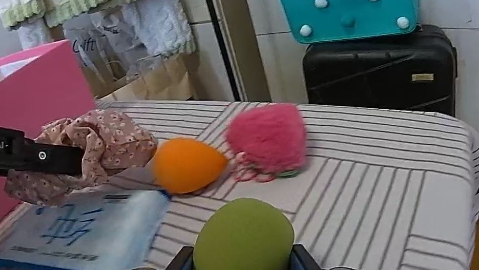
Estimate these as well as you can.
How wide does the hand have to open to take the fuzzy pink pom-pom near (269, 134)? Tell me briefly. I'd estimate 55 mm.
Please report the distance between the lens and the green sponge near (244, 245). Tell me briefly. It's roughly 131 mm from the lens.
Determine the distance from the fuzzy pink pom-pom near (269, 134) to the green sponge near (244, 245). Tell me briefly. They're about 136 mm apart.
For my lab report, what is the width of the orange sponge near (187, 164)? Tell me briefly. Something like 45 mm.
